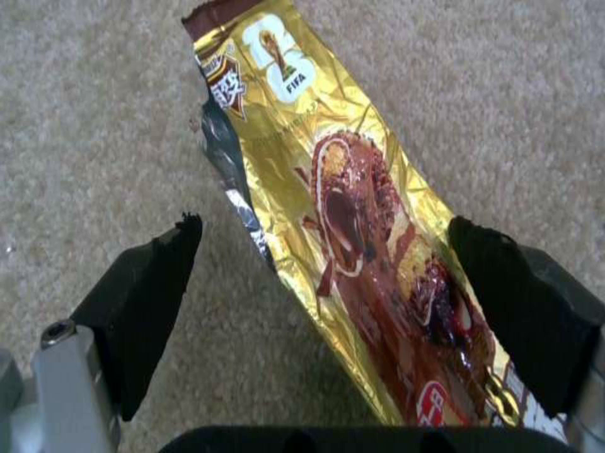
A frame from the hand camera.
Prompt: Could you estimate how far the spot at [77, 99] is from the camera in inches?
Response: 6

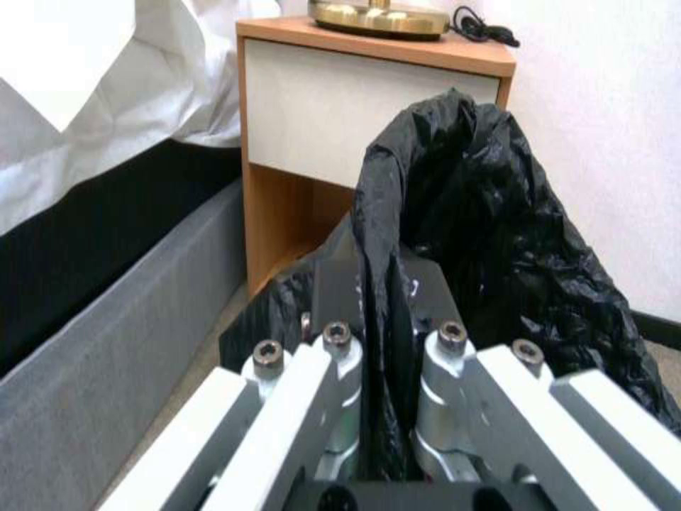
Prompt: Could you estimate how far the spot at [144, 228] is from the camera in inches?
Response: 20

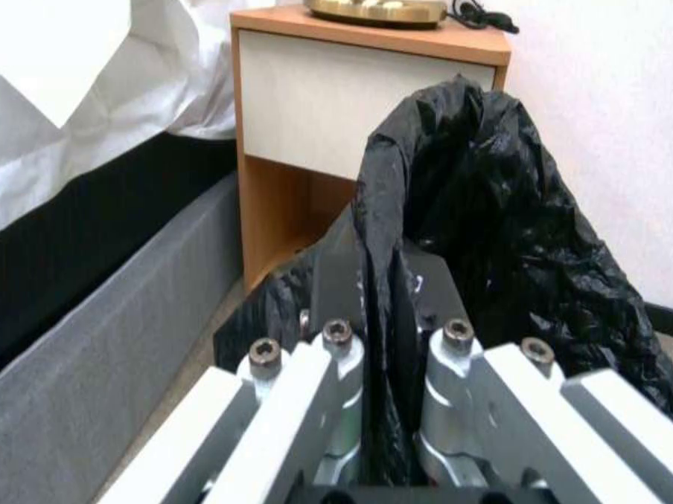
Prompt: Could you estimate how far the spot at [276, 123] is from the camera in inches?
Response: 19

